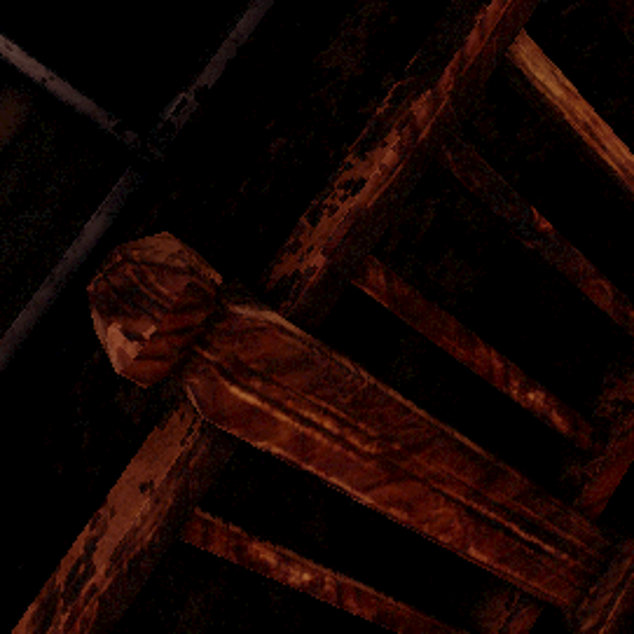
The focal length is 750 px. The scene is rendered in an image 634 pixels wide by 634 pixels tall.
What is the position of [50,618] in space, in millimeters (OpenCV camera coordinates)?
(-329, 350, 1013)

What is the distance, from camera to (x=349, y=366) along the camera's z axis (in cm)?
102

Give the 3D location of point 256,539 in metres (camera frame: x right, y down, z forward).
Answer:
(-0.08, 0.28, 1.10)

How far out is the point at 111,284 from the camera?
87 centimetres

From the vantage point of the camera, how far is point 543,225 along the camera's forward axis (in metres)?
1.14

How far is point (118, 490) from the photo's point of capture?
1040 millimetres

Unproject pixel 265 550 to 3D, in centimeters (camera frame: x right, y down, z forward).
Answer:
(-7, 30, 111)

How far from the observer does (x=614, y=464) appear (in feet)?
4.54

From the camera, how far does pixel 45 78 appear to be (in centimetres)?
343

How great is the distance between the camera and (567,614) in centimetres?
144

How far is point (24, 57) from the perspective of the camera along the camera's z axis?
11.0 feet

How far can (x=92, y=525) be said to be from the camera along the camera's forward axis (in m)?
1.04
